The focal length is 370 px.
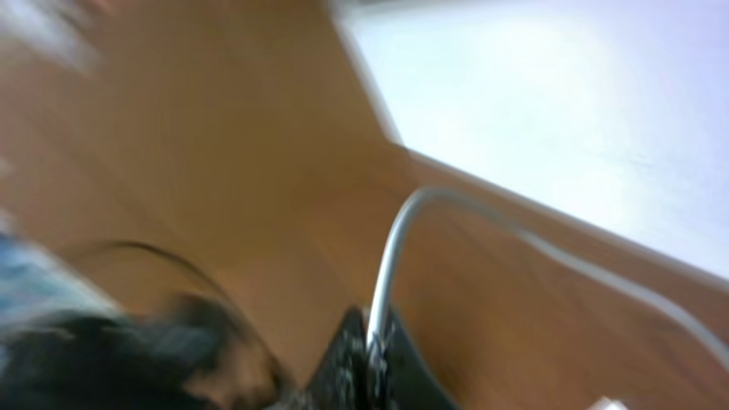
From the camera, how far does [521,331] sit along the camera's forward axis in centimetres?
51.4

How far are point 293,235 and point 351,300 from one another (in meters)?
0.339

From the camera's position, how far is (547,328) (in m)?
0.500

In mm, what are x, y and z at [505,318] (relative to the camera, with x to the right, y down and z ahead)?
(211, 168, 539)

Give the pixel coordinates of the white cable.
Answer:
(392,256)

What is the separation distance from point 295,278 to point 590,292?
570 mm

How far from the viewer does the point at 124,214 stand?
0.804 metres

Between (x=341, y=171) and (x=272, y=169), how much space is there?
0.183 metres

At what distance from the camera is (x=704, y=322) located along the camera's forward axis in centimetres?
42.5

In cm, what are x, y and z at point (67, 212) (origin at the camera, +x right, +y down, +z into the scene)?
(-61.0, 1.9, 76.0)

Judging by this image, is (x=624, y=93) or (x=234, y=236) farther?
(x=234, y=236)

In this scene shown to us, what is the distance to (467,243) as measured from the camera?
0.685 meters

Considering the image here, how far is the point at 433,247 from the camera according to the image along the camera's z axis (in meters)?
0.717

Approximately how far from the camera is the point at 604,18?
0.380m

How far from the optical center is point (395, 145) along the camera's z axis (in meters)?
1.034

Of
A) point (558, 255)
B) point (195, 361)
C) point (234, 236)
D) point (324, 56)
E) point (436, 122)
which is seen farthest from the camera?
point (234, 236)

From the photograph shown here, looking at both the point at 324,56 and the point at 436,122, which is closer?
the point at 436,122

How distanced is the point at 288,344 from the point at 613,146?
0.604m
